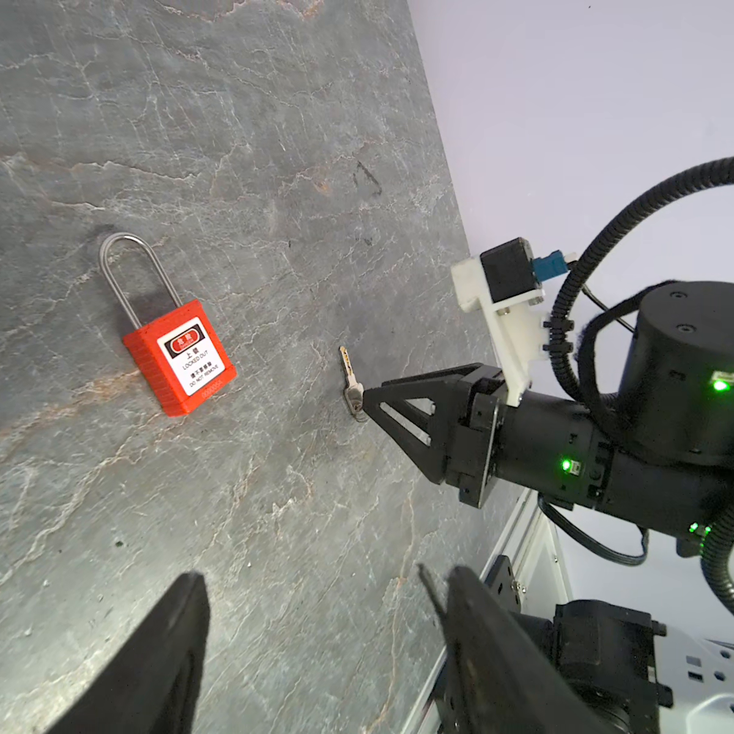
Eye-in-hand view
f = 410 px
### Where is the key relative to the padlock in the image, left or right?
right

### Does forward motion of 0.4 m put the gripper's fingertips on the far side of the point level with the key? True or false?
true

### Does sliding the key across to the padlock bring it closer to the camera or take it farther from the camera?
closer

